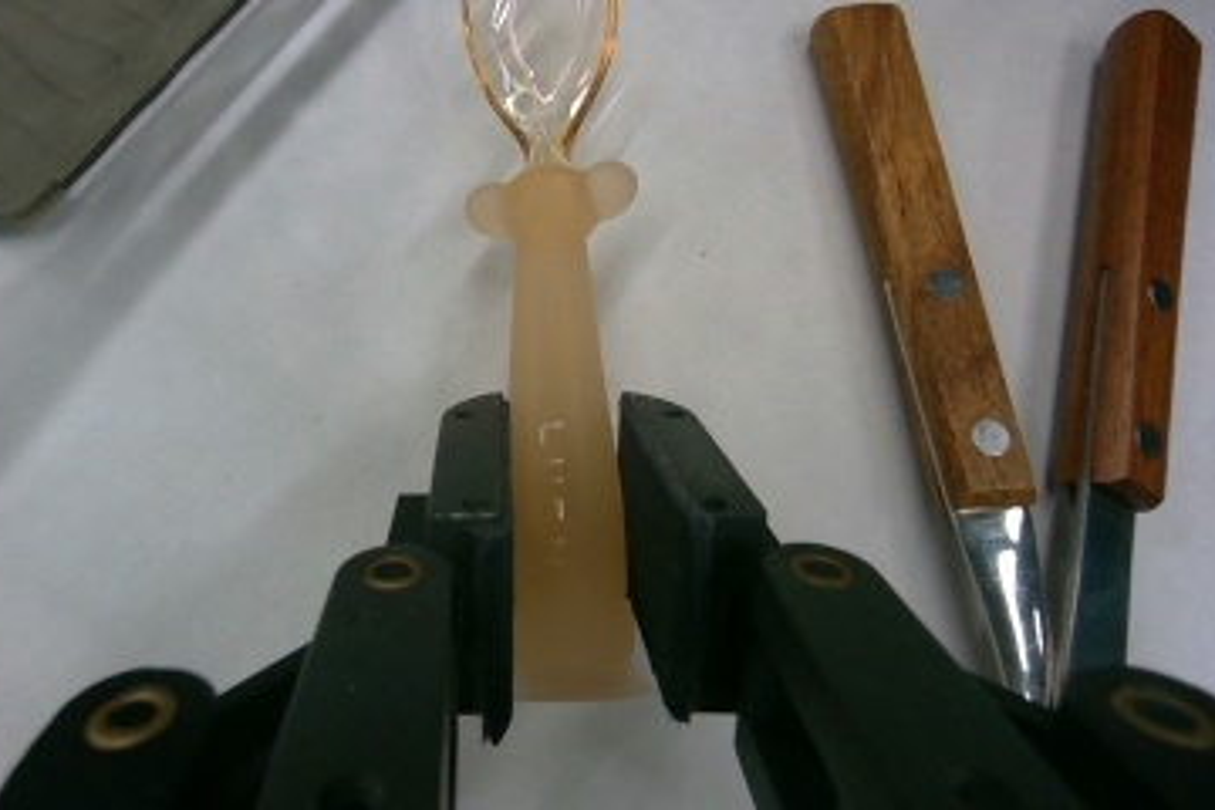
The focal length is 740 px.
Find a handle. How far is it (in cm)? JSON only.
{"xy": [902, 197], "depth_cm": 12.7}
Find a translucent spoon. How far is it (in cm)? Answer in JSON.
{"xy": [541, 42], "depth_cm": 12.5}
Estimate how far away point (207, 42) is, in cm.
13.9
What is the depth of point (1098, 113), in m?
0.147
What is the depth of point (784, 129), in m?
0.143
